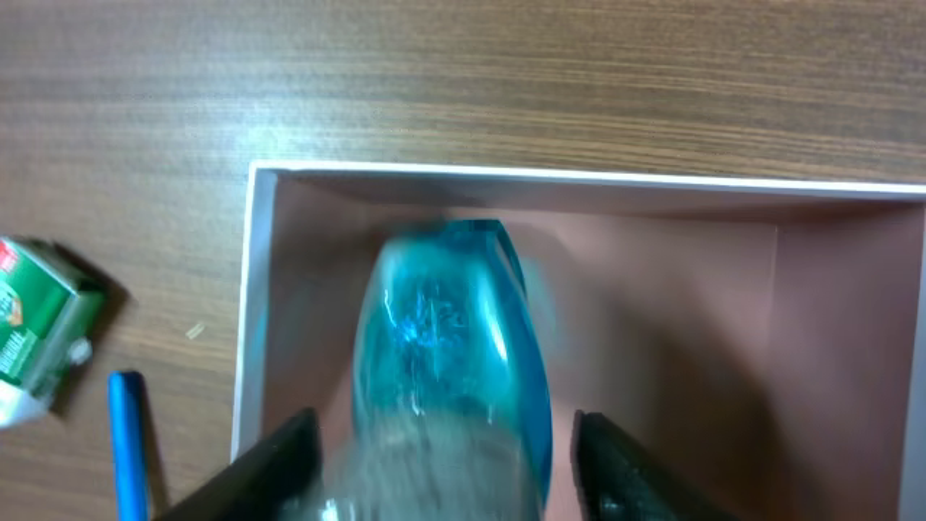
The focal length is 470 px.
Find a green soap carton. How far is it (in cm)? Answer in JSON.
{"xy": [49, 294], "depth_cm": 23.9}
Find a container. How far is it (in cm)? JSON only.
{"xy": [725, 298], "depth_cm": 20.6}
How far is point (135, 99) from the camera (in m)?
0.262
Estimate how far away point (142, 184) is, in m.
0.260
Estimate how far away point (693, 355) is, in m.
0.209
